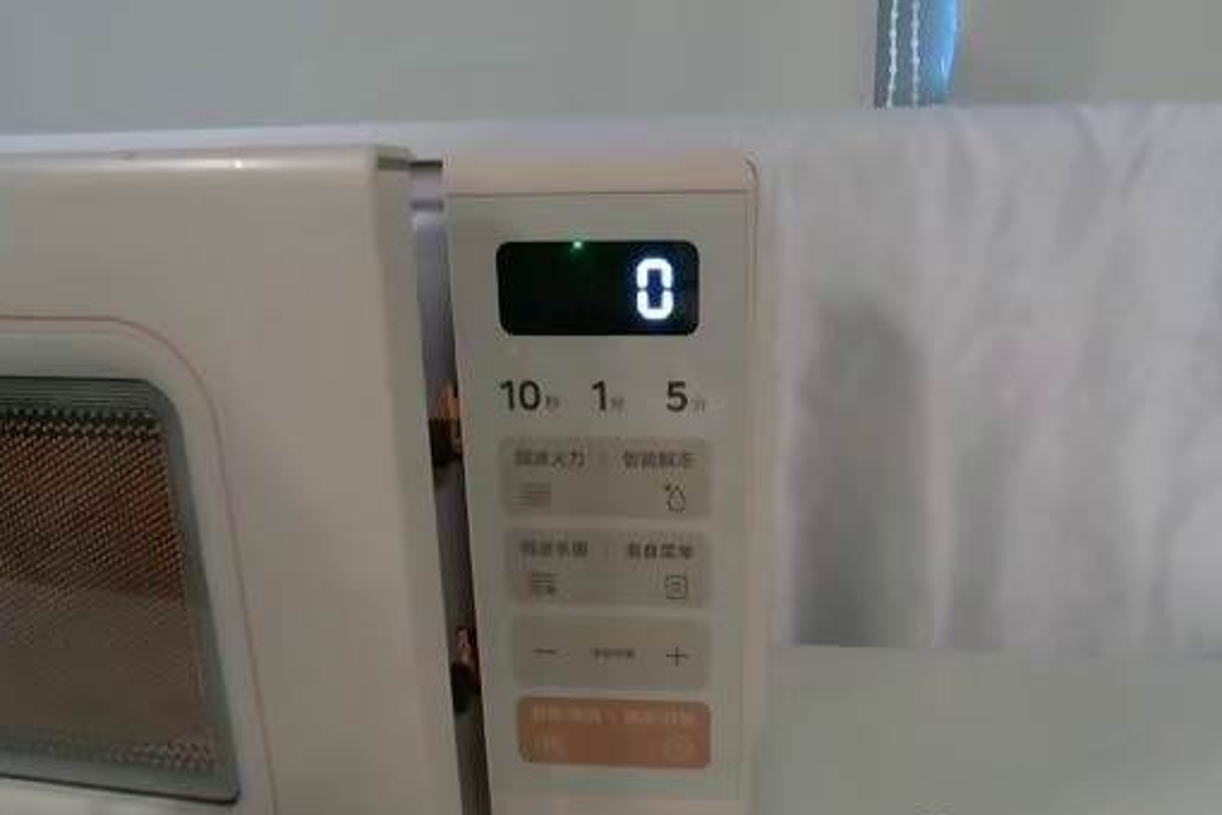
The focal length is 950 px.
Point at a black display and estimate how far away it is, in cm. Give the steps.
Location: (559, 286)
Edge pixels: (499, 287), (696, 287)
Span in the image = 696 − 499 = 197 px
True span ≈ 5.2 cm
Distance = focal length × true span ÷ span in the image = 950 × 5.2 ÷ 197 = 25.1 cm
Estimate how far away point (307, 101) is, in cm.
78.8
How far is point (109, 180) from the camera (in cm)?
17.6
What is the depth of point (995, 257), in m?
0.566
